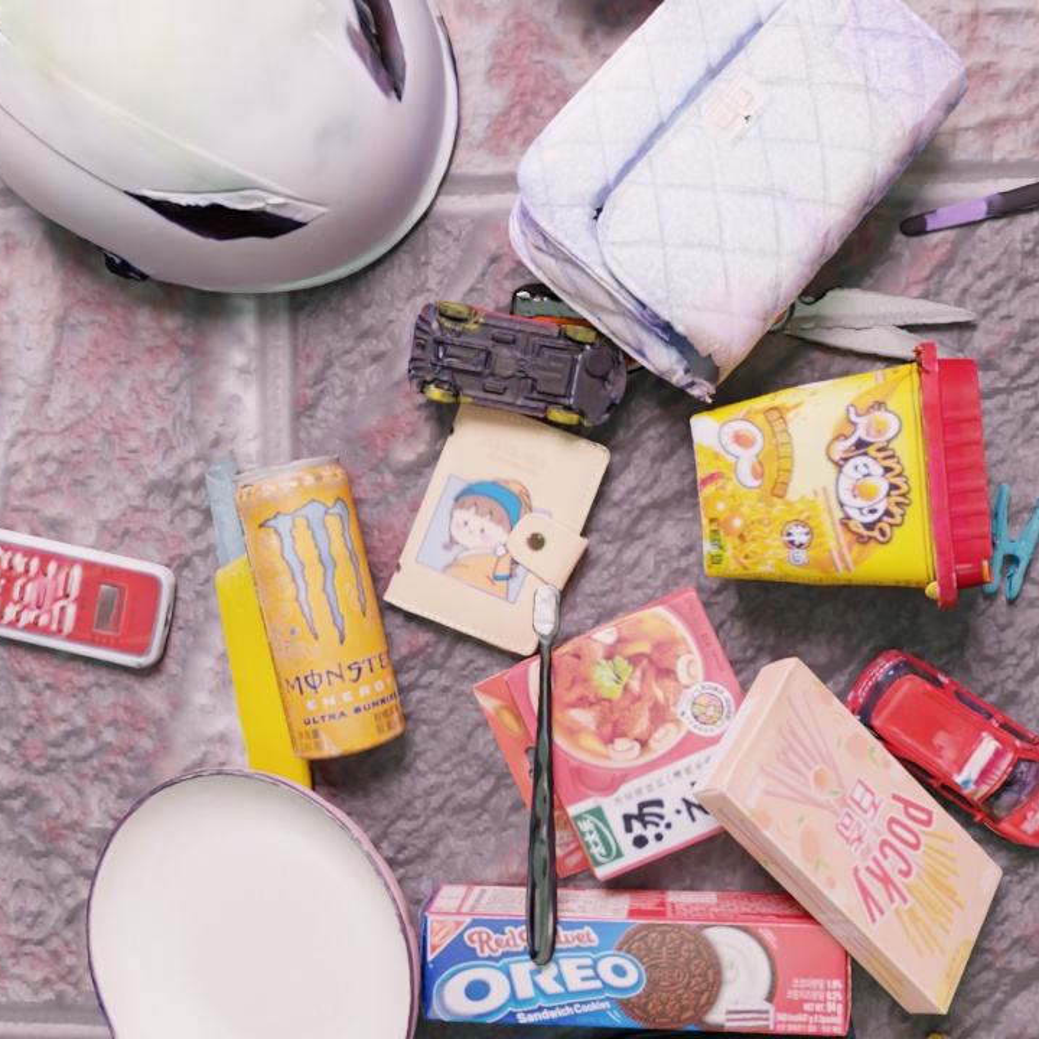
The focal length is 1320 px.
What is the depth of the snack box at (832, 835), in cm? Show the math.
Edges: (733, 718), (971, 956)
Real span ~ 15.8 cm
Apparent span = sqrt((971 - 733)**2 + (956 - 718)**2) = 337 px
Depth = focal length * real span / apparent span = 1320 * 15.8 / 337 = 61.9 cm
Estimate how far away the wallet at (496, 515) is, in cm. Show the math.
Edges: (544, 422), (461, 632)
Real span ~ 11.4 cm
Apparent span = sqrt((544 - 461)**2 + (632 - 422)**2) = 226 px
Depth = focal length * real span / apparent span = 1320 * 11.4 / 226 = 66.6 cm
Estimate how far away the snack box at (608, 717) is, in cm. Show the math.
Edges: (519, 791), (741, 689)
Real span ~ 12.2 cm
Apparent span = sqrt((741 - 519)**2 + (791 - 689)**2) = 244 px
Depth = focal length * real span / apparent span = 1320 * 12.2 / 244 = 66.0 cm
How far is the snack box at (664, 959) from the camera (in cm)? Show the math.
Edges: (424, 951), (849, 967)
Real span ~ 21.1 cm
Apparent span = sqrt((849 - 424)**2 + (967 - 951)**2) = 425 px
Depth = focal length * real span / apparent span = 1320 * 21.1 / 425 = 65.5 cm
